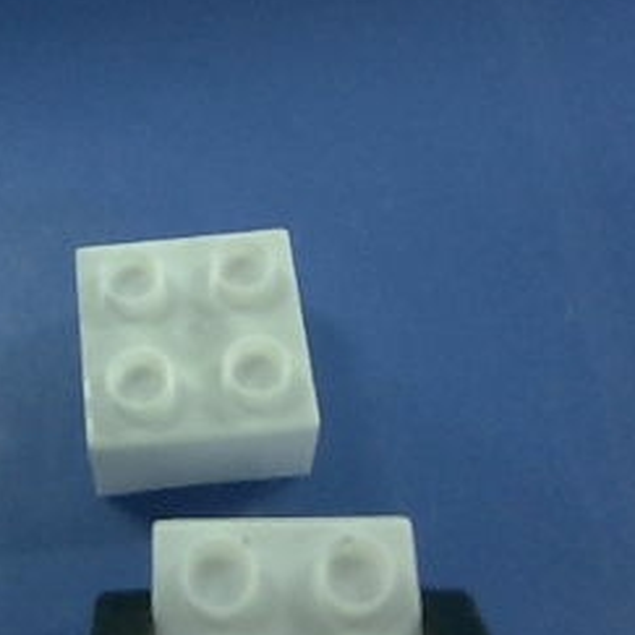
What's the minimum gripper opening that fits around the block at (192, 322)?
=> I'd say 3.1 cm.
